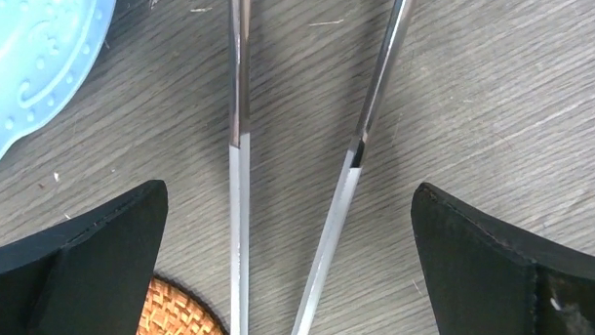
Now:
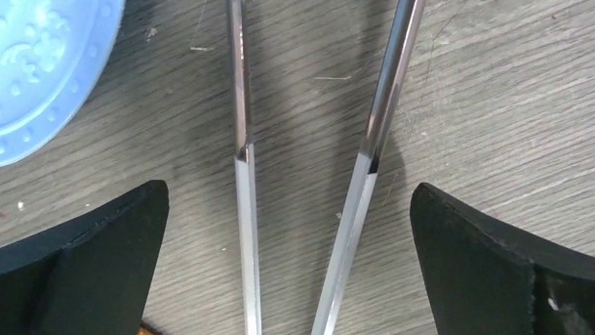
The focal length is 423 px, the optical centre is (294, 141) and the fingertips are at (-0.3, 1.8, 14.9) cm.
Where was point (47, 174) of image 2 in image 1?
[76, 144]
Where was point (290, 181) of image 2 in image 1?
[297, 130]
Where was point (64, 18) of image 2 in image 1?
out of view
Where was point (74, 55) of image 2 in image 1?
[85, 21]
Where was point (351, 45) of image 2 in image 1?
out of view
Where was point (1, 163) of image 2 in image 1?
[32, 128]
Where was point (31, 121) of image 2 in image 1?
[54, 88]
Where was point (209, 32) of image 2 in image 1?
out of view
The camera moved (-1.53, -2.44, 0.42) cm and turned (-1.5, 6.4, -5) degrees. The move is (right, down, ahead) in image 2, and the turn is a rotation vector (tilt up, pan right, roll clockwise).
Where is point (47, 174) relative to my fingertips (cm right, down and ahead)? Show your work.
Match in image 1: (76, 144)
Lens distortion: small
With the camera's turn undone = (76, 144) rotated by (1.5, -6.4, 5) degrees = (13, 110)
Shift in y = 110 - 174 = -64 px
Pixels from centre = 110 - 141 = -31 px
Depth = (focal length * move down - pixels from centre * move ahead) / shift = (423 * (-2.44) - (-31) * 0.42) / (-64) = (-1032.12 - (-13.02)) / (-64) = -1019.1 / (-64) = 15.9 cm
Right of the camera = (x - centre x) * depth / focal length = (47 - 294) * 15.9 / 423 = -9.3 cm
Down from the camera = (y - centre y) * depth / focal length = (174 - 141) * 15.9 / 423 = 1.2 cm
From the fingertips = (right, down, depth) - fingertips = (-9.3, 1.2, 15.9) - (-0.3, 1.8, 14.9) = (-9.0, -0.6, 1.0) cm
If I closed now, would that point be between the fingertips? no
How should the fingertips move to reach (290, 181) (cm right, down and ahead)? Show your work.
Match in image 1: (297, 130)
Lens distortion: small
With the camera's turn undone = (297, 130) rotated by (1.5, -6.4, 5) degrees = (251, 117)
Shift in y = 117 - 181 = -64 px
Pixels from centre = 117 - 141 = -24 px
Depth = (focal length * move down - pixels from centre * move ahead) / shift = (423 * (-2.44) - (-24) * 0.42) / (-64) = (-1032.12 - (-10.08)) / (-64) = -1022.04 / (-64) = 16.0 cm
Right of the camera = (x - centre x) * depth / focal length = (290 - 294) * 16.0 / 423 = -0.2 cm
Down from the camera = (y - centre y) * depth / focal length = (181 - 141) * 16.0 / 423 = 1.5 cm
From the fingertips = (right, down, depth) - fingertips = (-0.2, 1.5, 16.0) - (-0.3, 1.8, 14.9) = (0.1, -0.3, 1.1) cm
If I closed now, would that point be between the fingertips? maybe
